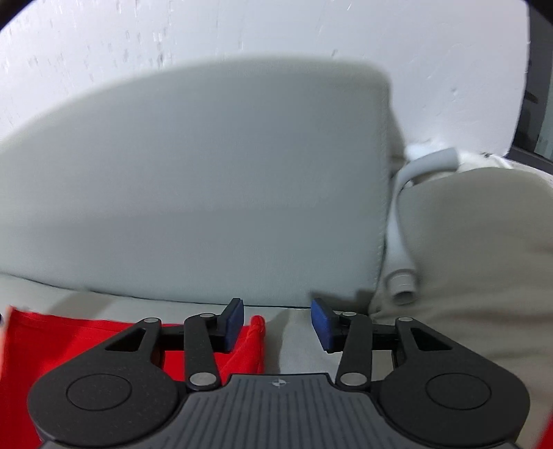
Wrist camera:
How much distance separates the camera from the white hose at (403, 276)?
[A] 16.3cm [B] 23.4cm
[B]

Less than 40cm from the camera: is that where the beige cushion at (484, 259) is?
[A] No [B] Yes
[B]

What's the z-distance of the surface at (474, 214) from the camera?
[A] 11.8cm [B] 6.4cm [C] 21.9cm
[C]

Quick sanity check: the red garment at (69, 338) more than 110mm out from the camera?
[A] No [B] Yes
[B]

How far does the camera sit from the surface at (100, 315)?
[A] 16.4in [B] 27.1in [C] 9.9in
[C]

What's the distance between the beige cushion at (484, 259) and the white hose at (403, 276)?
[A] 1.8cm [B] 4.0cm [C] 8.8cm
[C]

